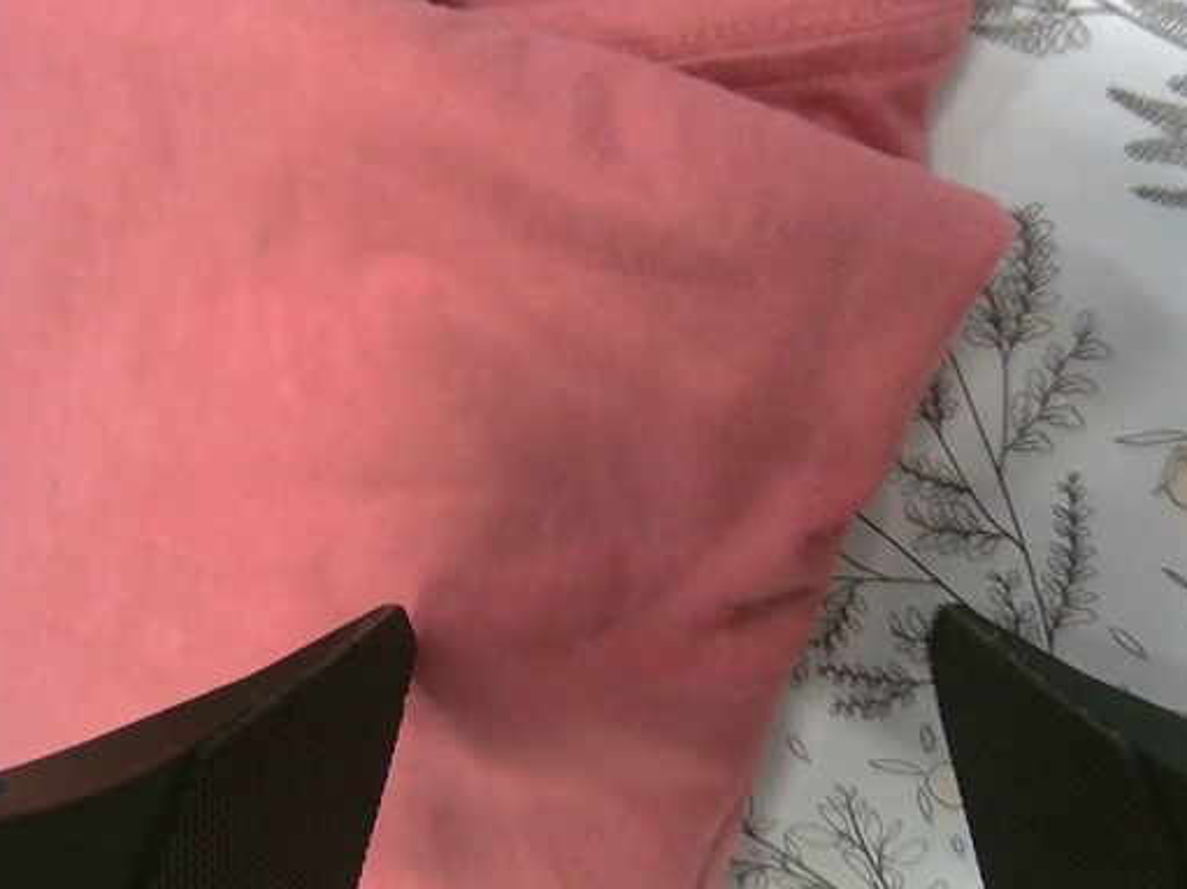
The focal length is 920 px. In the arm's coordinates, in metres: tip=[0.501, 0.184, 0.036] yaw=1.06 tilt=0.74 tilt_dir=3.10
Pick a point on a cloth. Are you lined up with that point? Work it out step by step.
Cloth: at (516, 295)
Where the gripper would land, going straight down: (670, 626)
Offset right in the picture ~ -0.020 m
Offset up in the picture ~ 0.053 m
Picture right, in the arm's axes = (cos(yaw), sin(yaw)) = (cos(1.06), sin(1.06)) = (0.489, 0.872)
Picture up, in the arm's axes = (-sin(yaw), cos(yaw)) = (-0.872, 0.489)
Move = offset right * picture right + offset up * picture up = -0.020 * (0.489, 0.872) + 0.053 * (-0.872, 0.489) = (-0.056, 0.008) m
Target = tip + move = (0.501, 0.184) + (-0.056, 0.008) = (0.445, 0.192) m
Distance to move = sqrt((-0.056)**2 + 0.008**2) = 0.057 m
Lined up (within 0.02 m)? 0.057 >= 0.02, so no
